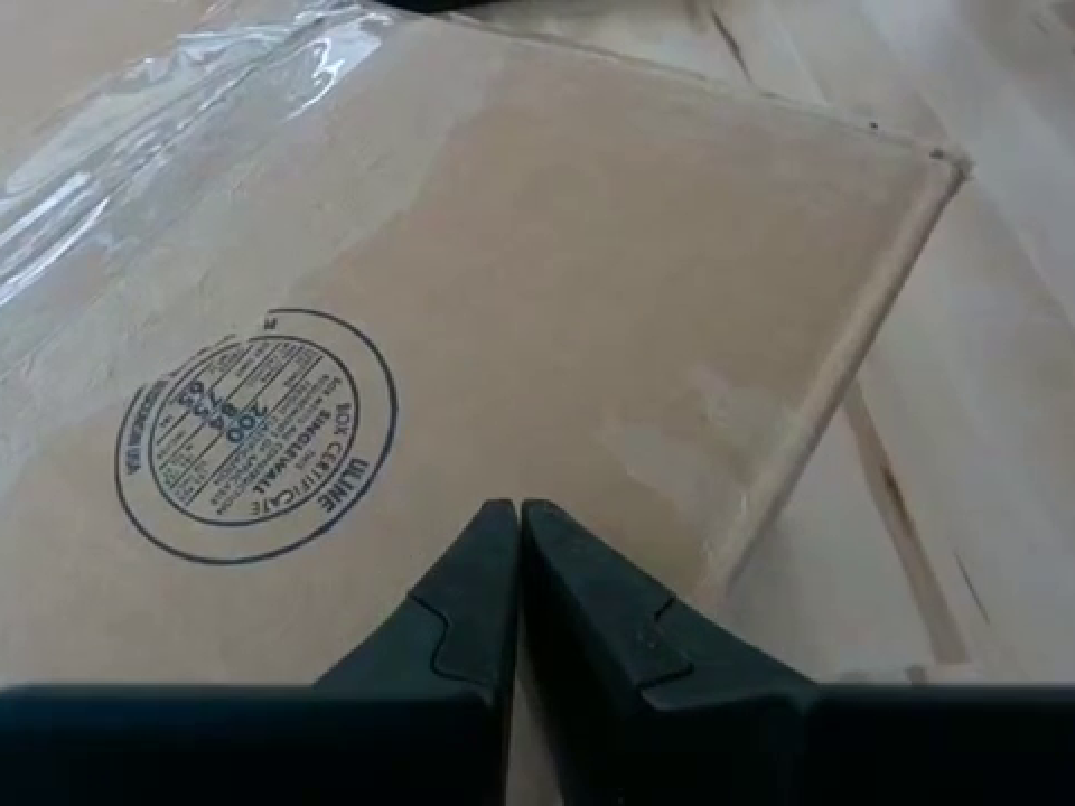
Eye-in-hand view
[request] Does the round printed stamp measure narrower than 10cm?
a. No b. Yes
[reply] b
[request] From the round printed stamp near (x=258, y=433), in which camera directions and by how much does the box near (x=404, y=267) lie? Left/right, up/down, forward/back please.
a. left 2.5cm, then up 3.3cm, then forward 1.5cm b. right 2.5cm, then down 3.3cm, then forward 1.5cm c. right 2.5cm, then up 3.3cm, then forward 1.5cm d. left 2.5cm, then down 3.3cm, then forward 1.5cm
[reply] c
